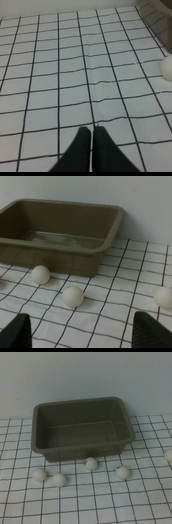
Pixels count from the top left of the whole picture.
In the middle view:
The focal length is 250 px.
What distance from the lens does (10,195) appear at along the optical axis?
2.459ft

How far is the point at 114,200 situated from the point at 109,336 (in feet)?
1.156

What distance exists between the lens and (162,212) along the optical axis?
0.596m

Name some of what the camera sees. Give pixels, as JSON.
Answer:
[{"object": "bin", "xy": [47, 244]}]

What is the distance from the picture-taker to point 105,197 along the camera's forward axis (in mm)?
632

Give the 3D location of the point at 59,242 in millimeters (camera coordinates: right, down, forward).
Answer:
(-70, -52, 662)

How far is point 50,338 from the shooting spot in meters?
0.408

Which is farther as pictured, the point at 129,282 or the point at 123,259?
the point at 123,259

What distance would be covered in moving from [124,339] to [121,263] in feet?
0.713

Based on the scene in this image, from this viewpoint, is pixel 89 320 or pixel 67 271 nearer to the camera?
pixel 89 320

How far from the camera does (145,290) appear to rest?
0.498 metres

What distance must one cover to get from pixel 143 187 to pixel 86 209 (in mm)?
150

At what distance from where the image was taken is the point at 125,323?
1.407 ft

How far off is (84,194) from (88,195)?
0.040ft

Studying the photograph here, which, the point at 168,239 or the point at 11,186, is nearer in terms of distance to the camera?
the point at 168,239

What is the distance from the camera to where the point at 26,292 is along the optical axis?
0.505 m

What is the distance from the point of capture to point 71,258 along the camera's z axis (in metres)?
0.496

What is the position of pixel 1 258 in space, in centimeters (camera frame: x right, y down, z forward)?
(-19.5, -0.8, 56.7)
